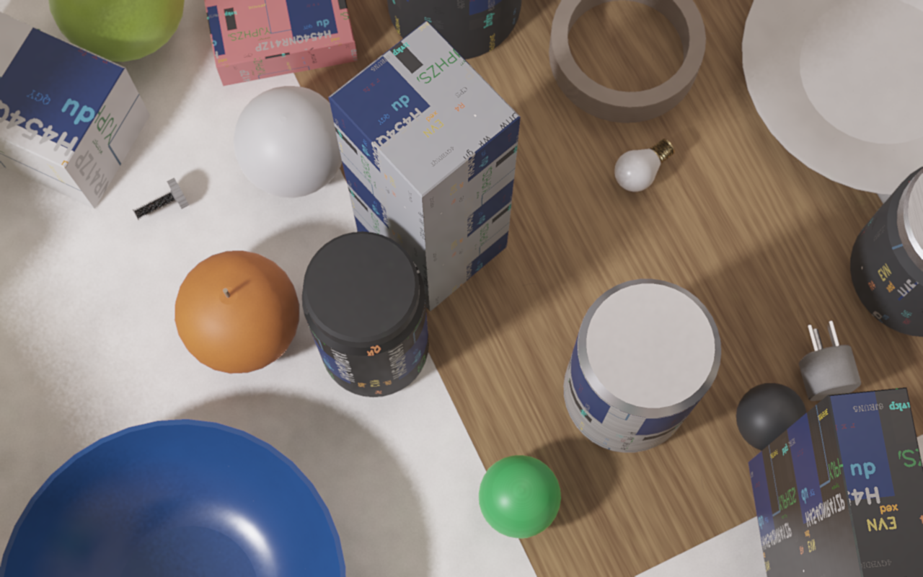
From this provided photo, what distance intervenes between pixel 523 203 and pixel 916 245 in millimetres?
236

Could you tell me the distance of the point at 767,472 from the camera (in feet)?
2.47

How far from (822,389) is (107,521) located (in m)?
0.41

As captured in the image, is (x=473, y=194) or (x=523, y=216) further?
(x=523, y=216)

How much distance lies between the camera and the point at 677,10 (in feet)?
2.83

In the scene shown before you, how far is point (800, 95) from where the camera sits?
2.824 feet

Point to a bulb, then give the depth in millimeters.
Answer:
(642, 166), 827 millimeters

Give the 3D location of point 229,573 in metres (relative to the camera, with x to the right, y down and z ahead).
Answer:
(-0.131, 0.161, 0.777)

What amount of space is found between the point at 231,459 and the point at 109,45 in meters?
0.26

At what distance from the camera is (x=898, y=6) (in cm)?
88.1

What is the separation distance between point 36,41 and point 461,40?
0.825 feet

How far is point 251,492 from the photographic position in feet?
2.55

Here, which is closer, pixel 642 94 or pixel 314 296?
pixel 314 296

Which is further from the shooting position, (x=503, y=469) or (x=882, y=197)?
(x=882, y=197)

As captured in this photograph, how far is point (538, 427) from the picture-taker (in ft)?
2.64

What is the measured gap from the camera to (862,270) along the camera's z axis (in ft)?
2.64

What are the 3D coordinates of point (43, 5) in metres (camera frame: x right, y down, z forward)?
(-0.269, -0.182, 0.885)

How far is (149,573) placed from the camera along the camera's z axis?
0.78m
